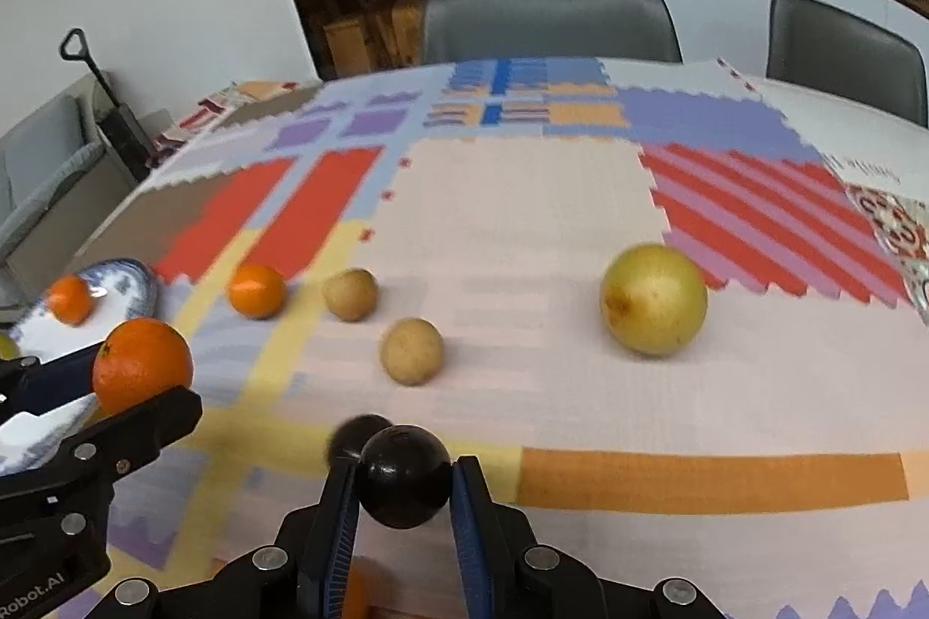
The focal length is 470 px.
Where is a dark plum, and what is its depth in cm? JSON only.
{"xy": [405, 477], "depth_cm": 11.0}
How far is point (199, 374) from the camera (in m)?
0.241
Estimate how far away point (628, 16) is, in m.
0.461
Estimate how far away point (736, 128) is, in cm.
31.3
